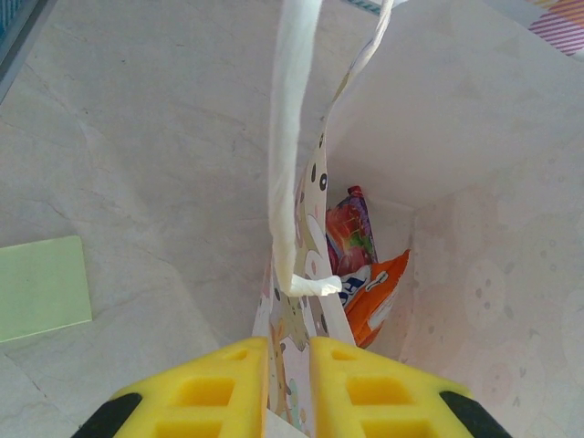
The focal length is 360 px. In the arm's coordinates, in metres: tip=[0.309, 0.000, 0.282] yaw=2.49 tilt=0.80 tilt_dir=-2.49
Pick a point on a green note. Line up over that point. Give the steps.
Green note: pixel (43, 280)
Going straight down, the gripper lands at: (212, 341)
Error right in the image ≈ -0.147 m
Error up in the image ≈ 0.050 m
Image right, in the arm's axes = (cos(yaw), sin(yaw)) = (cos(2.49), sin(2.49)) = (-0.795, 0.606)
Image up, in the arm's axes = (-sin(yaw), cos(yaw)) = (-0.606, -0.795)
Move = error right * image right + error up * image up = -0.147 * (-0.795, 0.606) + 0.050 * (-0.606, -0.795) = (0.087, -0.129) m
Goal = tip + move = (0.309, 0.000) + (0.087, -0.129) = (0.396, -0.129) m
Distance to move = sqrt(0.087^2 + (-0.129)^2) = 0.156 m
Lined up already (within 0.02 m)? 0.156 >= 0.02, so no
